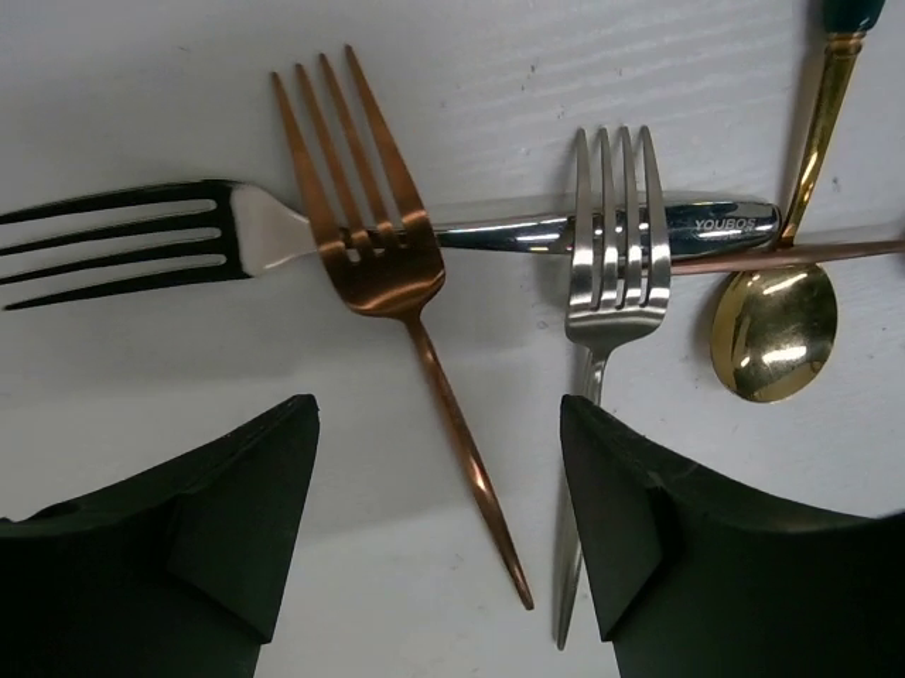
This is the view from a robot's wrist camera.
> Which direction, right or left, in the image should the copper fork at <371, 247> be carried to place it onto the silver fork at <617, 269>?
Right.
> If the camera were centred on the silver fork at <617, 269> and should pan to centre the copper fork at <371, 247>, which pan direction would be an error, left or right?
Right.
